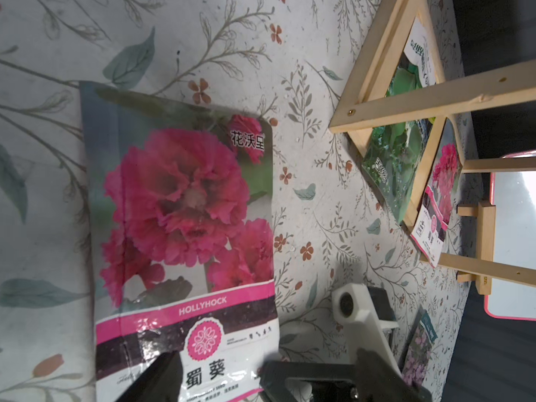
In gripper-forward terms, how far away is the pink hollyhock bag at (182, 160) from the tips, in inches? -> 3.0 inches
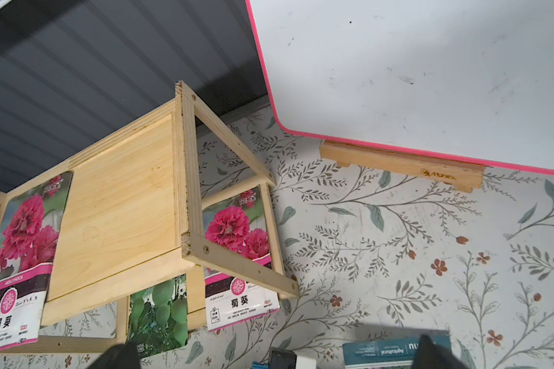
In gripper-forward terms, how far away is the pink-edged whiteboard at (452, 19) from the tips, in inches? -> 10.3 inches
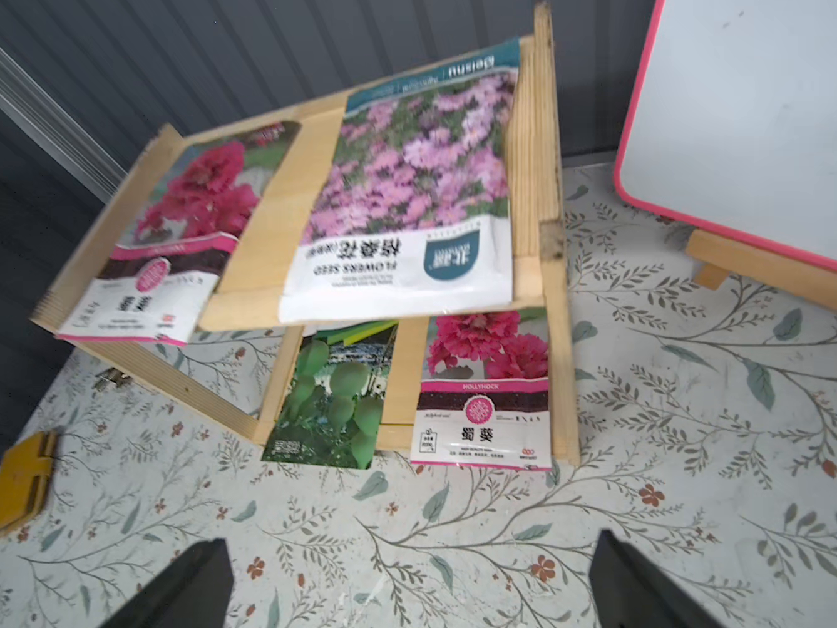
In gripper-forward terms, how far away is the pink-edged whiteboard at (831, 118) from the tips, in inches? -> 9.0 inches
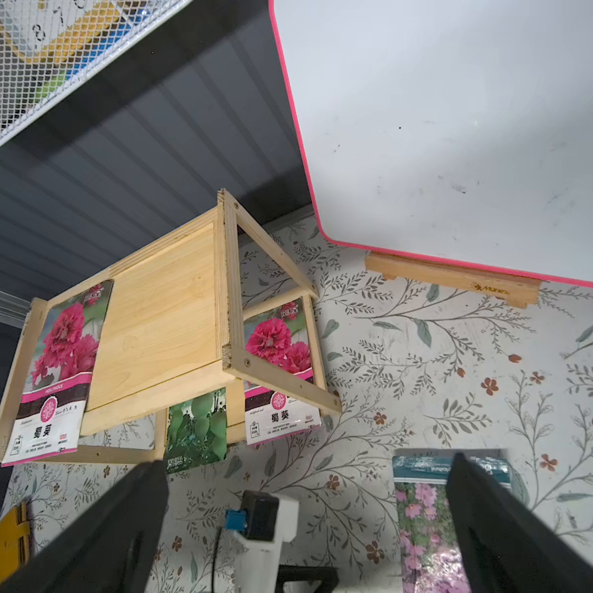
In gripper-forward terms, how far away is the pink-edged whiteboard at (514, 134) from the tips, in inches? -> 10.0 inches
